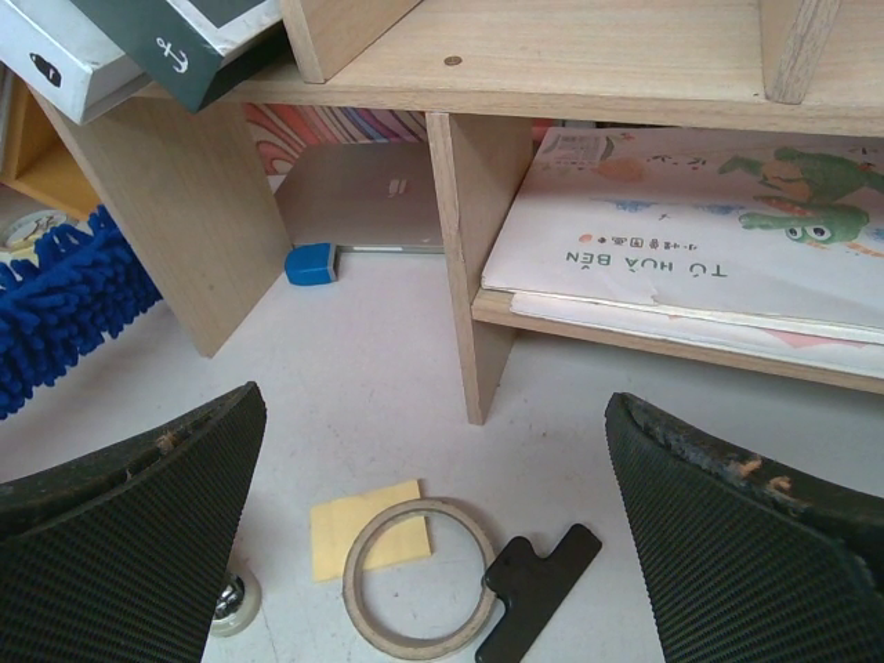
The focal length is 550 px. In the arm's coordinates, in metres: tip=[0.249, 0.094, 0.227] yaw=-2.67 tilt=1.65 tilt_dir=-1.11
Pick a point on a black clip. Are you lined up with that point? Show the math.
Black clip: at (532, 586)
Where the gripper would land if lowered straight down: (483, 637)
Error right in the image ≈ 0.030 m
Error up in the image ≈ 0.026 m
Image right, in the arm's axes = (cos(yaw), sin(yaw)) = (cos(-2.67), sin(-2.67)) = (-0.891, -0.454)
Image up, in the arm's axes = (-sin(yaw), cos(yaw)) = (0.454, -0.891)
Move = error right × image right + error up × image up = 0.030 × (-0.891, -0.454) + 0.026 × (0.454, -0.891) = (-0.015, -0.037) m
New position = tip + move = (0.249, 0.094) + (-0.015, -0.037) = (0.234, 0.057) m
Distance to move = √((-0.015)² + (-0.037)²) = 0.040 m
Lined up (within 0.02 m)? 0.040 ≥ 0.02, so no
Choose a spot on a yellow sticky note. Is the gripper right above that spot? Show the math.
Yellow sticky note: at (339, 521)
Where the gripper would land if lowered straight down: (483, 637)
Error right in the image ≈ -0.093 m
Error up in the image ≈ 0.075 m
Image right, in the arm's axes = (cos(yaw), sin(yaw)) = (cos(-2.67), sin(-2.67)) = (-0.891, -0.454)
Image up, in the arm's axes = (-sin(yaw), cos(yaw)) = (0.454, -0.891)
Move = error right × image right + error up × image up = -0.093 × (-0.891, -0.454) + 0.075 × (0.454, -0.891) = (0.117, -0.025) m
New position = tip + move = (0.249, 0.094) + (0.117, -0.025) = (0.366, 0.069) m
Distance to move = √(0.117² + (-0.025)²) = 0.120 m
Lined up (within 0.02 m)? 0.120 ≥ 0.02, so no
